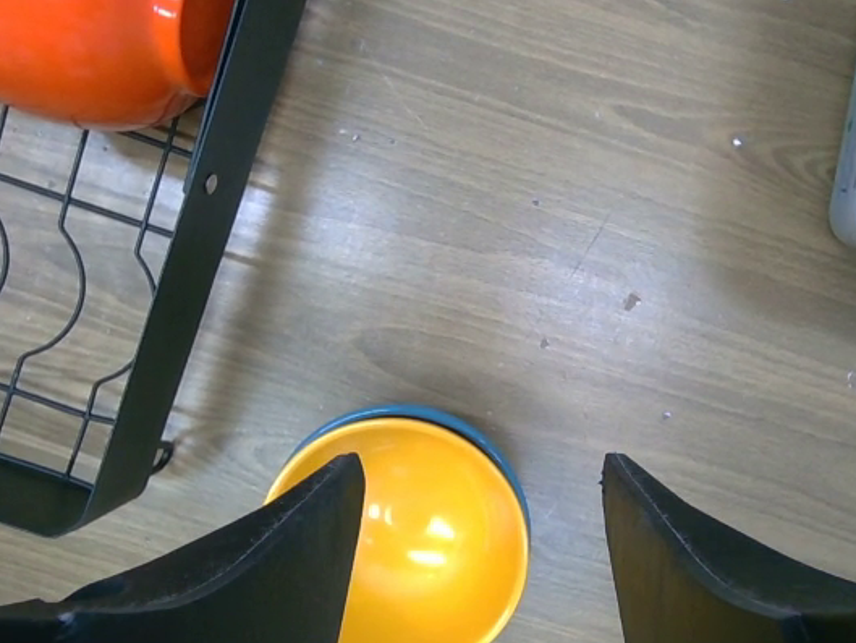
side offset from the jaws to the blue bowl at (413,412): 3.3 centimetres to the left.
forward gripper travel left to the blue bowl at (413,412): 8.8 centimetres.
